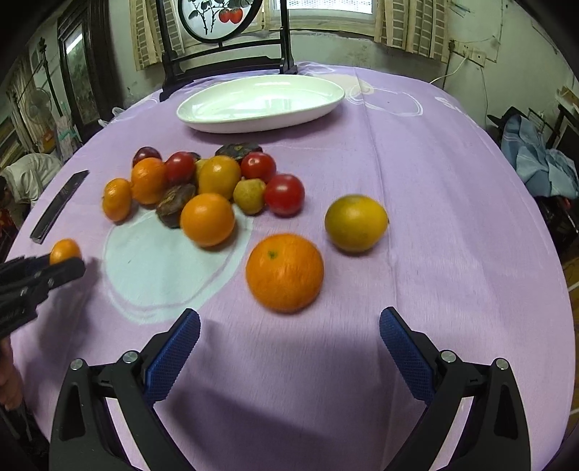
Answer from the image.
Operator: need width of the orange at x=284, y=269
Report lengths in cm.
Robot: 4.1
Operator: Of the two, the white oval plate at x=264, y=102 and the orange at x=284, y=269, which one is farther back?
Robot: white oval plate
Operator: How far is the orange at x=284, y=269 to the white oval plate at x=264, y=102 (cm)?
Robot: 31.9
